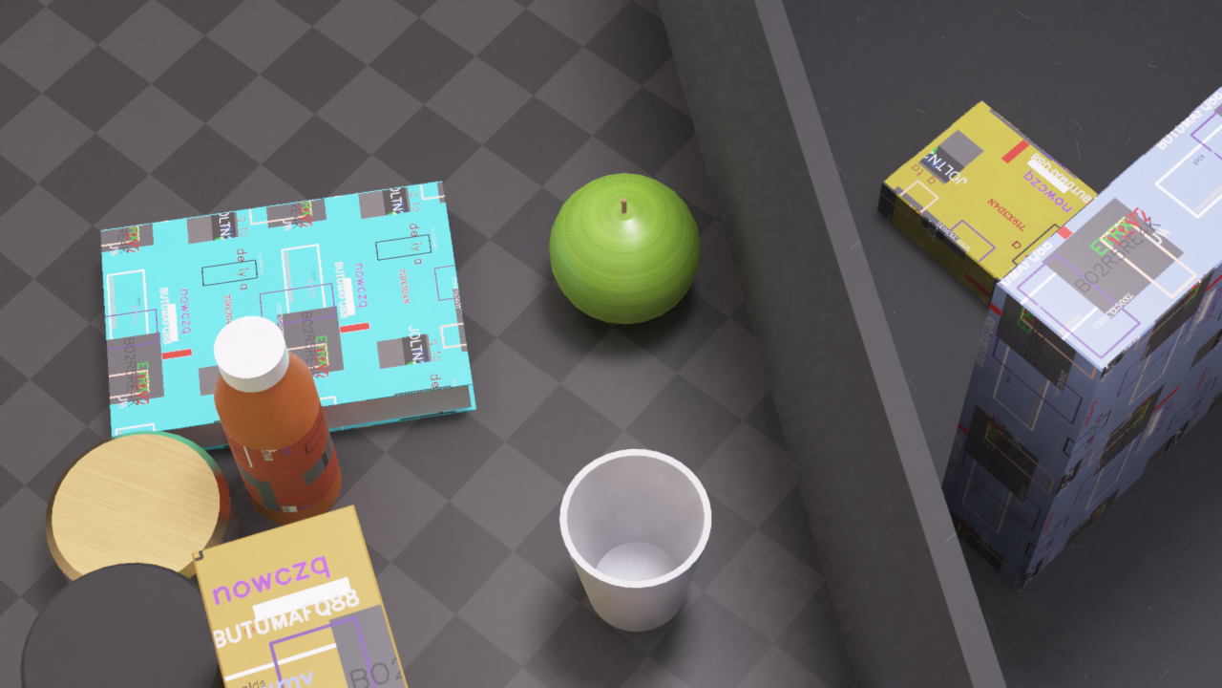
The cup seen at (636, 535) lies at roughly 101 cm from the camera.
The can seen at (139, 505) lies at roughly 100 cm from the camera.
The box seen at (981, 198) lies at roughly 108 cm from the camera.
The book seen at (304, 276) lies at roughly 106 cm from the camera.
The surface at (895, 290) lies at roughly 108 cm from the camera.
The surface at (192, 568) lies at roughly 98 cm from the camera.
